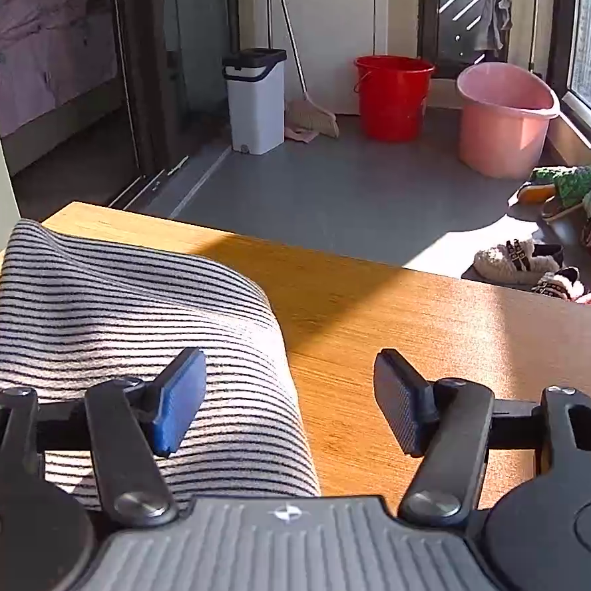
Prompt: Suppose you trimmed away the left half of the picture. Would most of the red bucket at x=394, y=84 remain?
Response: Yes

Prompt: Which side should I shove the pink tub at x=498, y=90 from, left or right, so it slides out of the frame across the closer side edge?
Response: Left

